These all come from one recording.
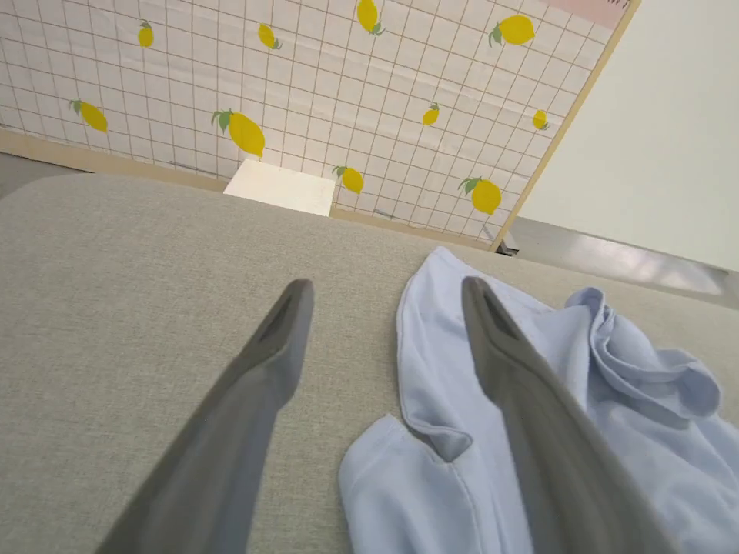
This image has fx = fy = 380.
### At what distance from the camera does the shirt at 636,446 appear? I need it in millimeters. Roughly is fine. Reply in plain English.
Judging by eye, the shirt at 636,446 is 251 mm from the camera.

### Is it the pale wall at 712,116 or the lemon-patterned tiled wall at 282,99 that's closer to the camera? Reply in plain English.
Checking the pale wall at 712,116 against the lemon-patterned tiled wall at 282,99, the one with less depth is the lemon-patterned tiled wall.

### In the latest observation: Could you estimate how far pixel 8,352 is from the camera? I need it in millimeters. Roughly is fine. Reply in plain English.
Relative to the camera, pixel 8,352 sits at a depth of 229 mm.

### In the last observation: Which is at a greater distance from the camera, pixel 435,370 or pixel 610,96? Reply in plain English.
Comparing how far pixel 435,370 and pixel 610,96 are from the camera, the farther is pixel 610,96.

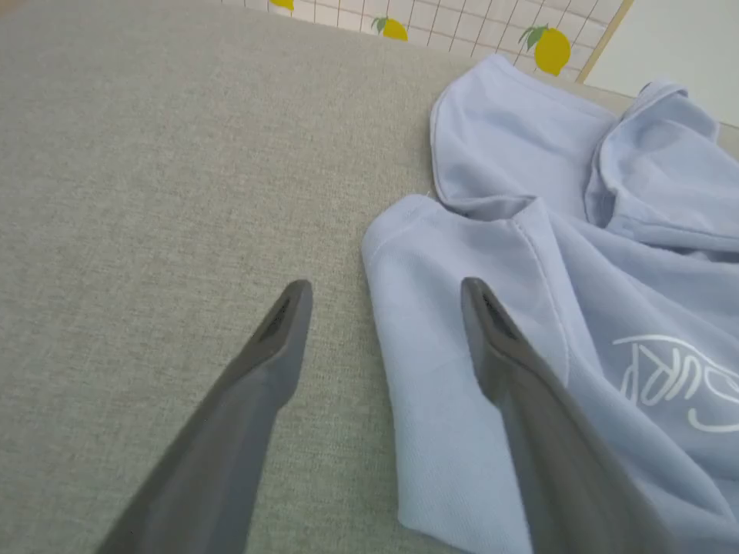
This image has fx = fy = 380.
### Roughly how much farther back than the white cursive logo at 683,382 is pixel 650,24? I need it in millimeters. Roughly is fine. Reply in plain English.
Seen from the camera, pixel 650,24 lies further off than the white cursive logo at 683,382 by about 701 mm.

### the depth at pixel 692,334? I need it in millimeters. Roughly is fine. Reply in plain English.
The depth of pixel 692,334 is 166 mm.

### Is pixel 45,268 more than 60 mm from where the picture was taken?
yes

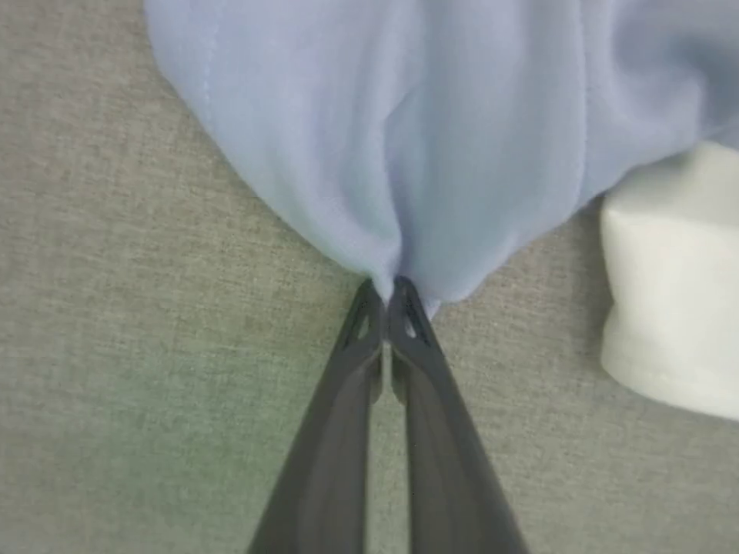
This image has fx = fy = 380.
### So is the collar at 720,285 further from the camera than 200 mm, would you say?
no

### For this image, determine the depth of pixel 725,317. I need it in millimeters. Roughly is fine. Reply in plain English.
Relative to the camera, pixel 725,317 sits at a depth of 105 mm.

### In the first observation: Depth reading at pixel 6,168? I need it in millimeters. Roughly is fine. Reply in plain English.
Pixel 6,168 sits 847 mm from the camera.

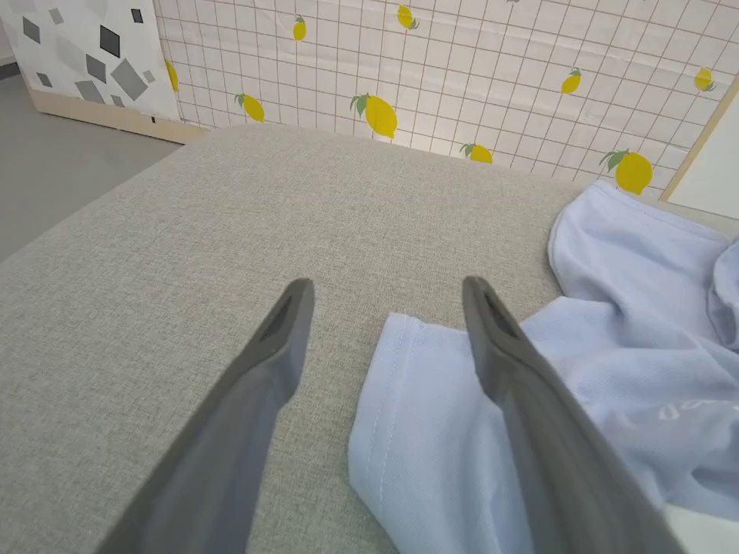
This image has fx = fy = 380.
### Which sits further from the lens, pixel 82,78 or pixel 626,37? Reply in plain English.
Between pixel 626,37 and pixel 82,78, the one lying at greater depth is pixel 82,78.

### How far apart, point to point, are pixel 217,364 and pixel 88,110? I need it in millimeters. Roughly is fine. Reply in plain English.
The estimated distance from pixel 88,110 to pixel 217,364 is 1301 mm.

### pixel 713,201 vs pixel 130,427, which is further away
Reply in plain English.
Between pixel 713,201 and pixel 130,427, the one lying at greater depth is pixel 713,201.

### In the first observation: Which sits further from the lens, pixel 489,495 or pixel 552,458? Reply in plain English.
Of pixel 552,458 and pixel 489,495, the one farther from the camera is pixel 489,495.

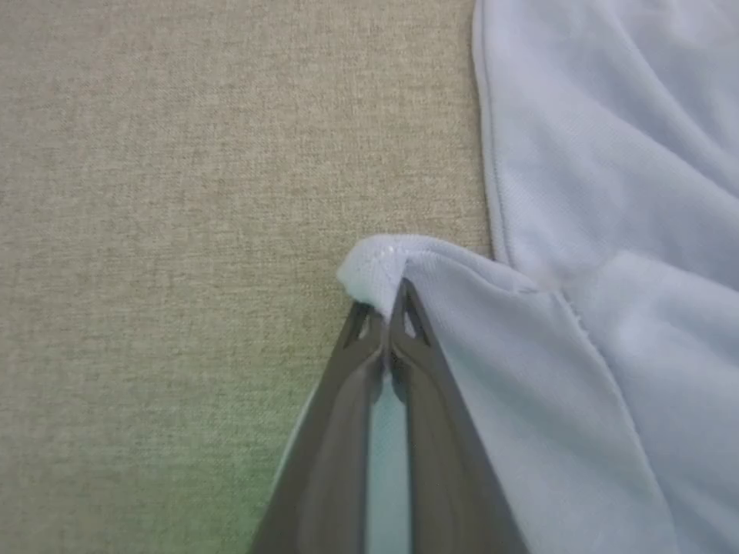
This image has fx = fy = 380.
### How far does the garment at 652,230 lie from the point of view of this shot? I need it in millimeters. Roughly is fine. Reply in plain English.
From where the picture was taken, the garment at 652,230 is about 111 mm away.

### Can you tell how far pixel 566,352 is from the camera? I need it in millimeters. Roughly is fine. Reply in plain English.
Pixel 566,352 is at a depth of 101 mm.

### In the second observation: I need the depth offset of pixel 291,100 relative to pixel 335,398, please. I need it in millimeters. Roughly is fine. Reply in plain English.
The front-to-back separation from pixel 335,398 back to pixel 291,100 is 91 mm.

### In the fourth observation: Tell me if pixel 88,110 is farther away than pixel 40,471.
yes

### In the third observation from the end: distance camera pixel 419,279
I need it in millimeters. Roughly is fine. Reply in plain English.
Measured from the camera, pixel 419,279 is 104 mm away.

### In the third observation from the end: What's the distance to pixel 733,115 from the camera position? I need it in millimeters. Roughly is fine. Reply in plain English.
The range from the camera to pixel 733,115 is 93 mm.

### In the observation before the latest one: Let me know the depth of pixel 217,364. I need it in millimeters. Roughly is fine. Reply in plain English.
The camera is separated from pixel 217,364 by 191 mm.

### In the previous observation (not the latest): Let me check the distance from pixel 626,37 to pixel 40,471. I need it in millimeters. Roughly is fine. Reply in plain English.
The distance from pixel 626,37 to pixel 40,471 is 961 mm.

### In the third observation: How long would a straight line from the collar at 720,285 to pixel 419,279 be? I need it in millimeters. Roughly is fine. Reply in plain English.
The distance from the collar at 720,285 to pixel 419,279 is 88 mm.

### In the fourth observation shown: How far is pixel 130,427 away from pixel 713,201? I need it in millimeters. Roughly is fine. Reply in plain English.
The direct distance between pixel 130,427 and pixel 713,201 works out to 1340 mm.

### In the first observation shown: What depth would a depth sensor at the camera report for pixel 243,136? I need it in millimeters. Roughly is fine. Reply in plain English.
Measured from the camera, pixel 243,136 is 836 mm away.

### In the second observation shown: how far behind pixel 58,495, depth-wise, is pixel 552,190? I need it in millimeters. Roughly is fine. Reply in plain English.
The distance from the camera to pixel 552,190 exceeds that to pixel 58,495 by 98 mm.

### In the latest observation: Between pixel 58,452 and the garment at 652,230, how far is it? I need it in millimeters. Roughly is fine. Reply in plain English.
The garment at 652,230 and pixel 58,452 are 187 mm apart.

